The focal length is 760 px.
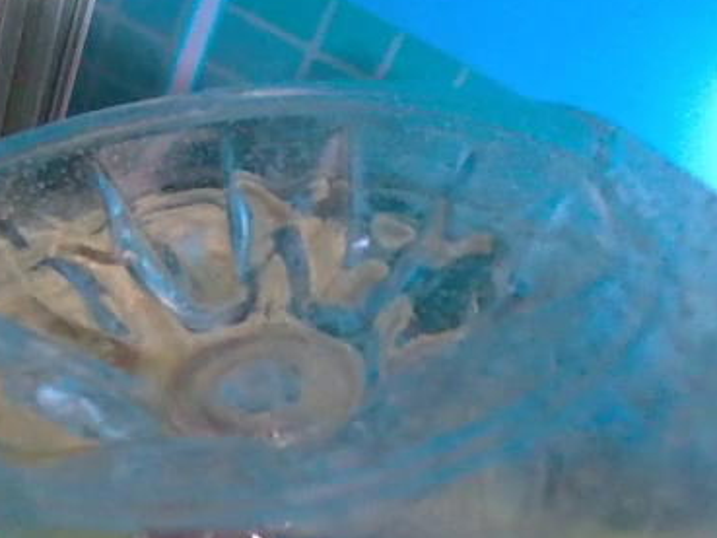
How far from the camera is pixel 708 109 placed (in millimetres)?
373

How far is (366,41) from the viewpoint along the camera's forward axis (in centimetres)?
38.8

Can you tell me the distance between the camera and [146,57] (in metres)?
0.416

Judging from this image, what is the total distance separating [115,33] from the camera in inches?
16.21

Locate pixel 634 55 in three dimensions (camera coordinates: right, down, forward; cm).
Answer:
(13.1, -10.2, 36.7)

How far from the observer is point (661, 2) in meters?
0.354

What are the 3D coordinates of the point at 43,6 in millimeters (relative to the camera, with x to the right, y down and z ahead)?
(-166, -139, 388)

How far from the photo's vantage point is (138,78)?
423 mm

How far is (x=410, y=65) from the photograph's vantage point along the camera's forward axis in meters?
0.390

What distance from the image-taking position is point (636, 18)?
359mm

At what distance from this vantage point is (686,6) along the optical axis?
35.2 cm
